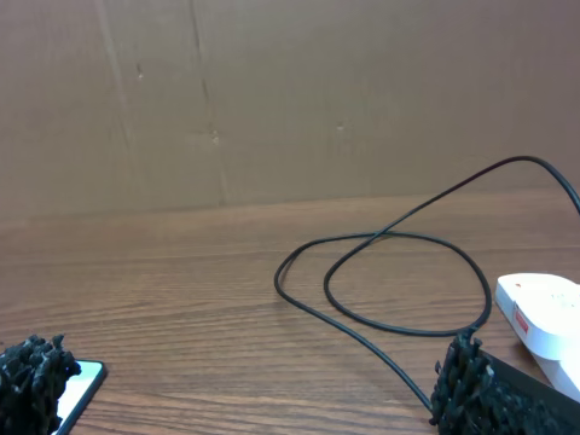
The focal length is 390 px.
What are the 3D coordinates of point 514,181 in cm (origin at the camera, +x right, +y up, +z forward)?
(32.9, 5.3, 60.6)

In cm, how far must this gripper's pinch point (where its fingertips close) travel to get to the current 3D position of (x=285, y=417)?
22.7

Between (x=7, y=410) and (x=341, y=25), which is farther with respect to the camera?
(x=341, y=25)

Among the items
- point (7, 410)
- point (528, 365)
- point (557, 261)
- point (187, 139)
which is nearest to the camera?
point (7, 410)

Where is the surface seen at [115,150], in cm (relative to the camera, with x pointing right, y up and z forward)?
(-28.9, 11.1, 62.4)

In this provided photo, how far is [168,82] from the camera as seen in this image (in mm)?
574

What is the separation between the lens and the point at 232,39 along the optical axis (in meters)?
0.544

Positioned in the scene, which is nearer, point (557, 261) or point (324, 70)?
point (557, 261)

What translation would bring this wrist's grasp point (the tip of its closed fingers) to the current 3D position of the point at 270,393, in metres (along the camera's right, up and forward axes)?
(-0.007, -0.105, 0.216)

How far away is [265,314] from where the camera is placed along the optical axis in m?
0.398

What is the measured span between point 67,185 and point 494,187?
2.295 ft

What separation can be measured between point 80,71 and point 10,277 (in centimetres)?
32.2

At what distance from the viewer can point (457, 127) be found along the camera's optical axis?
0.576 m

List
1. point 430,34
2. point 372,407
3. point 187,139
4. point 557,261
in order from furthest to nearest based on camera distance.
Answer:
point 187,139 > point 430,34 > point 557,261 > point 372,407

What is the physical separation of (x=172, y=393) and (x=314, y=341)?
0.431 ft

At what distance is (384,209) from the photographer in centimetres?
58.6

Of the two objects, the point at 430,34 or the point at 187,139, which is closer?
the point at 430,34

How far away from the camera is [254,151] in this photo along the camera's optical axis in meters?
0.610

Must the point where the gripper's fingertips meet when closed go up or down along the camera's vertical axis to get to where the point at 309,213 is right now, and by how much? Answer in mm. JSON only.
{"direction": "up", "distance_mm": 41}

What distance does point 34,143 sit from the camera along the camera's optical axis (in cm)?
62.8

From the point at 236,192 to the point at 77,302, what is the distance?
0.293 metres

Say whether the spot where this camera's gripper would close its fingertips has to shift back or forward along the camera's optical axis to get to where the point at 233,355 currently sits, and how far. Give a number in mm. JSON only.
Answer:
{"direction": "forward", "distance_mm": 255}

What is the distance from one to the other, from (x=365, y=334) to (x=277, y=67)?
0.383 metres

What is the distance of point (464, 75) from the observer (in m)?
0.547

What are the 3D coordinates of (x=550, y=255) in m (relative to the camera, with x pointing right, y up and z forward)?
(0.281, -0.041, 0.448)

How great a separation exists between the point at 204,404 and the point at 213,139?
408 mm

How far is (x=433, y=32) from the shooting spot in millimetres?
526
